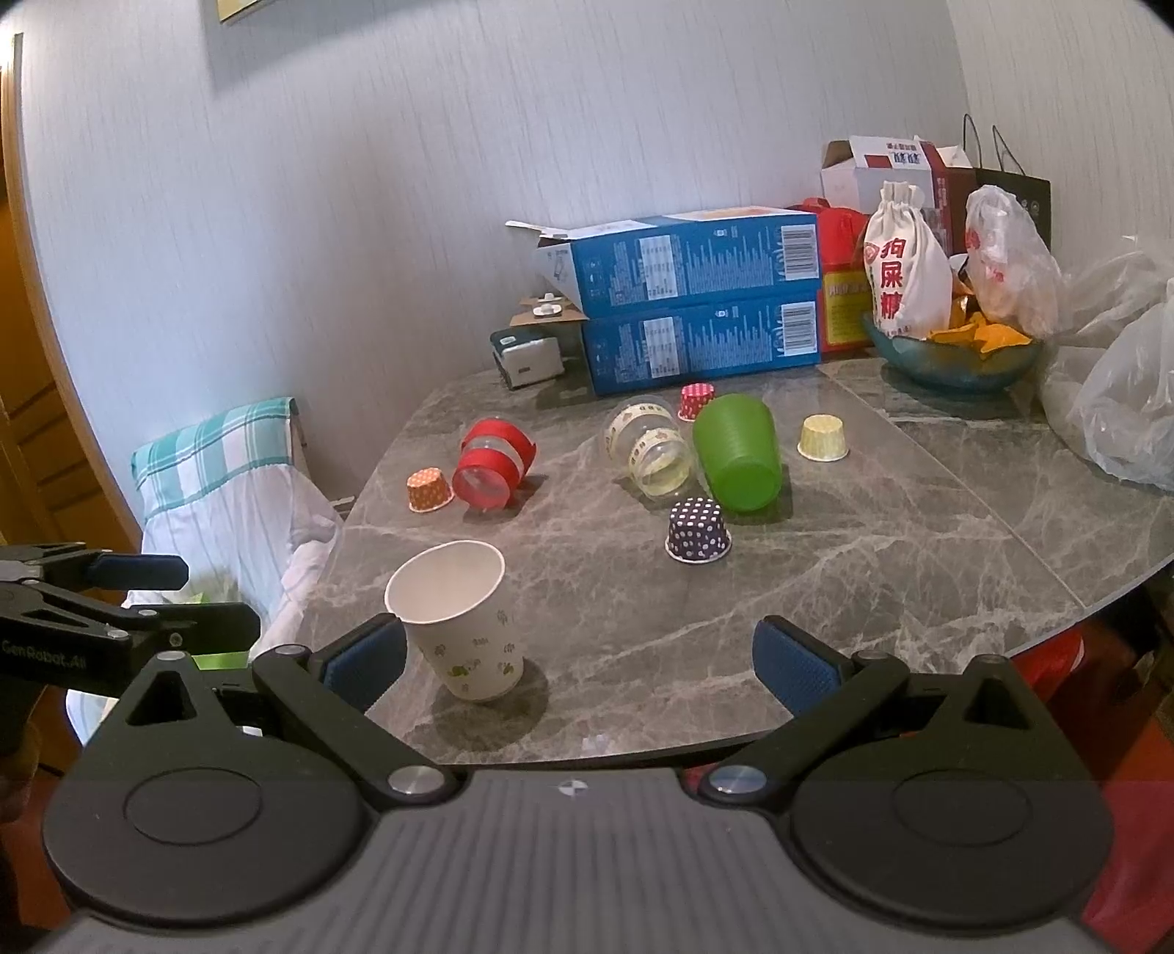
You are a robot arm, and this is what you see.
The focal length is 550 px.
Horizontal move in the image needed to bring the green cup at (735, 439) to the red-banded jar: left.
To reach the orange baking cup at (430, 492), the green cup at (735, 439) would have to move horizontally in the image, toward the left.
